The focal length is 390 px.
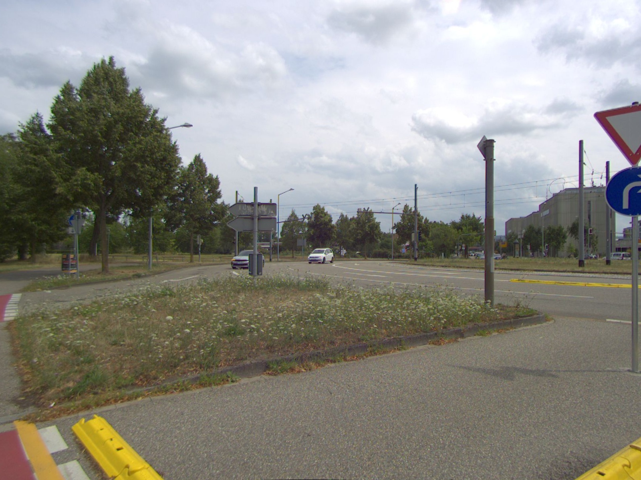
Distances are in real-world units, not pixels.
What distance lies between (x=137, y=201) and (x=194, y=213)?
1447cm

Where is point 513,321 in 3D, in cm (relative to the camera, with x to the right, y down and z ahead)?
(370, 151, 766)

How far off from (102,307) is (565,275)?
1914 centimetres

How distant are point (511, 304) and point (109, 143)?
20202mm

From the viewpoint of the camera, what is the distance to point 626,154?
5016 mm

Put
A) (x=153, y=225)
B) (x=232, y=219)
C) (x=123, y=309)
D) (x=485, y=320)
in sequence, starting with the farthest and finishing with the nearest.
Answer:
(x=153, y=225) > (x=232, y=219) > (x=123, y=309) > (x=485, y=320)

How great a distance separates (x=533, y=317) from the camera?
8.04 metres

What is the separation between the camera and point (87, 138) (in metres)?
20.3

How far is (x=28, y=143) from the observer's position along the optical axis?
19.2 meters

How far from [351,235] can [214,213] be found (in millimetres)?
35089

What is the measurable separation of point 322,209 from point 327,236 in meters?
4.76

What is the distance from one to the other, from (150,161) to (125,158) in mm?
2714

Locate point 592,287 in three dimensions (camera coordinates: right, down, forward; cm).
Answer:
(939, 158, 1383)

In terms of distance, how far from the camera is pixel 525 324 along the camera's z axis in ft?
25.0

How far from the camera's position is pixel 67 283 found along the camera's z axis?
627 inches

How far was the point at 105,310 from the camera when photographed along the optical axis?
7.96m

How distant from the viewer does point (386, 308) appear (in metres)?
7.45

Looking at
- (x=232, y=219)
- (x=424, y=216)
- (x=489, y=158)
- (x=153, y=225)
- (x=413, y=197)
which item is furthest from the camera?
(x=424, y=216)

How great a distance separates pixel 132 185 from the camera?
834 inches

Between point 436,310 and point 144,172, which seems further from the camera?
point 144,172

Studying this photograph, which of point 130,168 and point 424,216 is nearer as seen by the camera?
point 130,168

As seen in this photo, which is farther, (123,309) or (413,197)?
(413,197)

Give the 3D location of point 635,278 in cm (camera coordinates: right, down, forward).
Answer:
(1317, 157, 1682)
